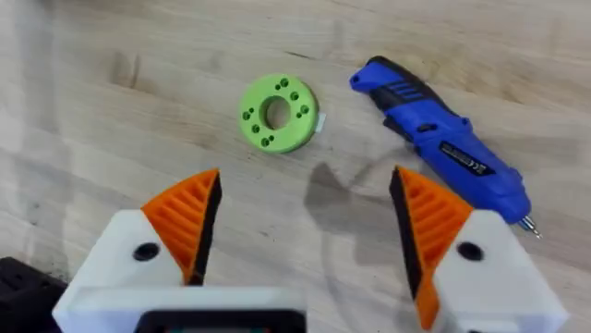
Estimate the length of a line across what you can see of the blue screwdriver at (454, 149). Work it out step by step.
Actual size ≈ 22.2 cm
Endpoints: (365, 65), (534, 224)
Size in pixels = √((534 - 365)² + (224 - 65)²) = 232 px
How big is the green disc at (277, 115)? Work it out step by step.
Actual size ≈ 8.7 cm
Endpoints: (277, 74), (277, 152)
Size in pixels = 152 - 74 = 78 px
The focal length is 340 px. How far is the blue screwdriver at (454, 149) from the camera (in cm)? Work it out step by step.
Depth = focal length × actual size / size in pixels = 340 × 22.2 / 232 = 32.5 cm
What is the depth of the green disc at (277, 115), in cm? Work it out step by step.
Depth = focal length × actual size / size in pixels = 340 × 8.7 / 78 = 37.9 cm
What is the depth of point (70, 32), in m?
0.479
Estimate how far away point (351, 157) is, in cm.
37.4
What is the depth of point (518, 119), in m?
0.333
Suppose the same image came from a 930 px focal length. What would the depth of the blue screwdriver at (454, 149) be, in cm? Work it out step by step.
Depth = focal length × actual size / size in pixels = 930 × 22.2 / 232 = 89.0 cm
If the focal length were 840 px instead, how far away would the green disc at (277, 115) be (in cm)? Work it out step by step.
Depth = focal length × actual size / size in pixels = 840 × 8.7 / 78 = 93.7 cm
